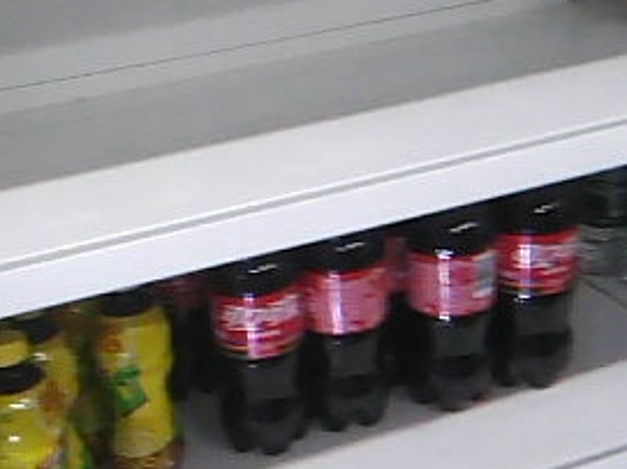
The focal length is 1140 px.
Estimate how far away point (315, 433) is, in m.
1.042
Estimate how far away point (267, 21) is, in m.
1.064
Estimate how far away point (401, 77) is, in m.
0.987
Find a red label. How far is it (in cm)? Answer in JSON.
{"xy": [343, 301], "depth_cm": 97.0}
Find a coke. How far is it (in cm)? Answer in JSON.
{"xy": [537, 250], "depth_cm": 99.9}
